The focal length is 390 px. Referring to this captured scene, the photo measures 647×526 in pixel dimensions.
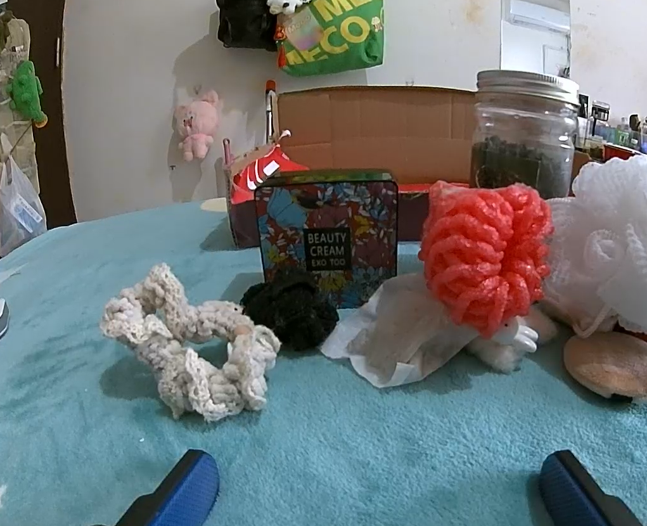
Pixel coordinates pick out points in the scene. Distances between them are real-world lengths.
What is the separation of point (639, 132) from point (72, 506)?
5.680 ft

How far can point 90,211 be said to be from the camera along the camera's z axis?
4.966ft

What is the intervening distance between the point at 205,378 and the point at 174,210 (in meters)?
0.435

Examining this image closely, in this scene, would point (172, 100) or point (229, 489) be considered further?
point (172, 100)

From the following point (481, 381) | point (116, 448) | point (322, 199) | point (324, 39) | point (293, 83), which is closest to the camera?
point (116, 448)

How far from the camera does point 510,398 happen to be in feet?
0.403

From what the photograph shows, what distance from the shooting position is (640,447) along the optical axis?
0.088m

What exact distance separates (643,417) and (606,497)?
70mm

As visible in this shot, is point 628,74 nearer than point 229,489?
No

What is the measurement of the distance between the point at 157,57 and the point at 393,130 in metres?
1.255

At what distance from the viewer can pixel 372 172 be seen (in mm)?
197

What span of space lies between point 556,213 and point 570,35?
5.140 feet

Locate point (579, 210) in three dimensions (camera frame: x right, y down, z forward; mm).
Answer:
(106, -28, 138)

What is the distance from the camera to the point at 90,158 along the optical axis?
4.680ft

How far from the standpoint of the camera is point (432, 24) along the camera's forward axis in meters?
1.181

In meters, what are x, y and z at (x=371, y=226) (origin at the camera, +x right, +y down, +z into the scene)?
(0.023, -0.018, 0.184)

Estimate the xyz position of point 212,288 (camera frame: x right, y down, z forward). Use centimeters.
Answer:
(-6.9, 1.4, 23.6)

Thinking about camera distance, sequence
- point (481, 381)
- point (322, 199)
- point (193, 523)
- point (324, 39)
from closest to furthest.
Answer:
point (193, 523) < point (481, 381) < point (322, 199) < point (324, 39)

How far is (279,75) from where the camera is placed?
129.0 centimetres

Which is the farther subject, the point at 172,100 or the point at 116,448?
the point at 172,100

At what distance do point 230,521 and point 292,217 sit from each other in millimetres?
135

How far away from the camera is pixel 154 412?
0.130m

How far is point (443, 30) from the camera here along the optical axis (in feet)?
3.893
